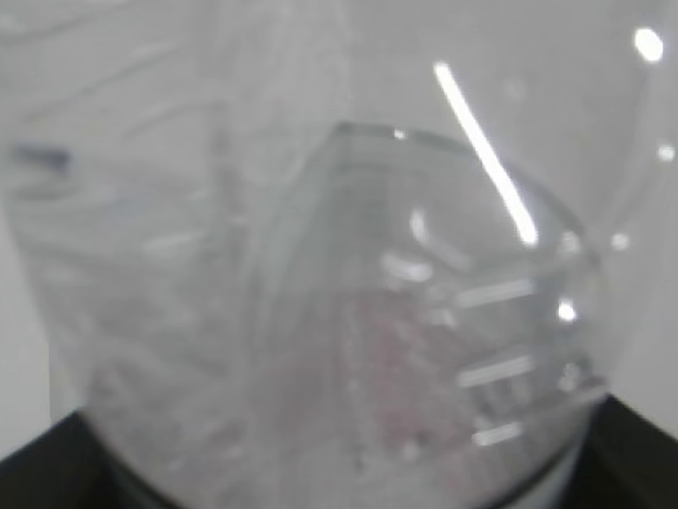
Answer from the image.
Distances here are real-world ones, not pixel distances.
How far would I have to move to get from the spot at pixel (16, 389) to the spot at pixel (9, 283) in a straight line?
2.8 inches.
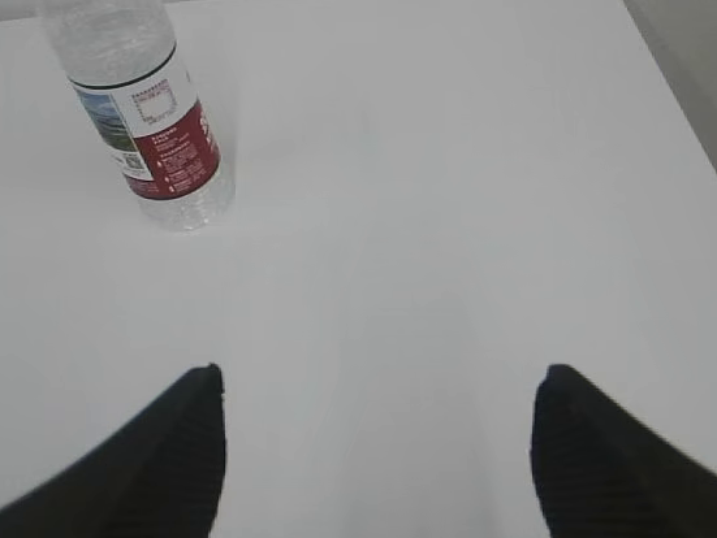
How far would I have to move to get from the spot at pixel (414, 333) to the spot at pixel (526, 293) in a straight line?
2.9 inches.
